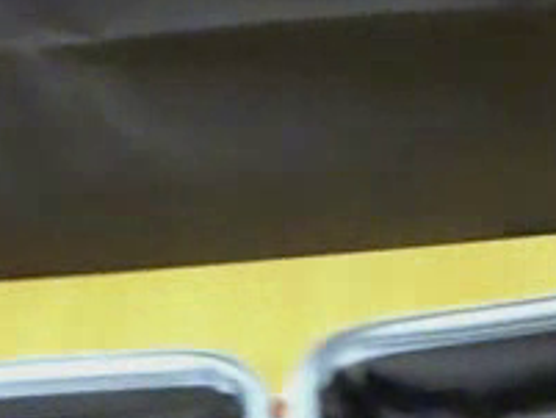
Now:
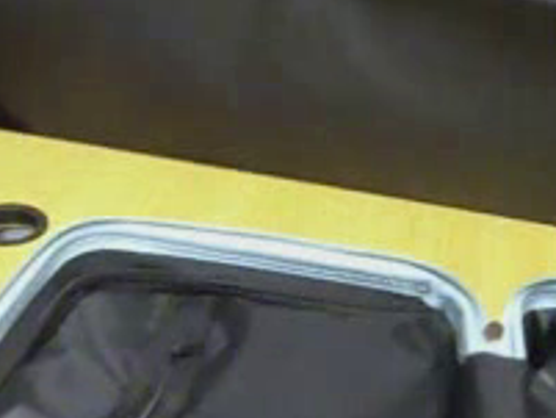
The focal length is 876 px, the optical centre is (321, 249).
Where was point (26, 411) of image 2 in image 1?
out of view
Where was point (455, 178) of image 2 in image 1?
[273, 226]
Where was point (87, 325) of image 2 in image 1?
out of view
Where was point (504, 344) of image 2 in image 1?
out of view
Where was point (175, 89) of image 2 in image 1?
out of view
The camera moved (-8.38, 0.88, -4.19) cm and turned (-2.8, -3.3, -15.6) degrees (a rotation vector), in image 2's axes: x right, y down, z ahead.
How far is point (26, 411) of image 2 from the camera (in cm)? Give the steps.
Same point in image 1: out of view, so can't triangulate
Depth by eye ≈ 31.5 cm
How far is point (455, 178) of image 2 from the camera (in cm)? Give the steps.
Same point in image 1: (273, 226)
Lens distortion: too large to triangulate
Depth by eye ≈ 60.7 cm
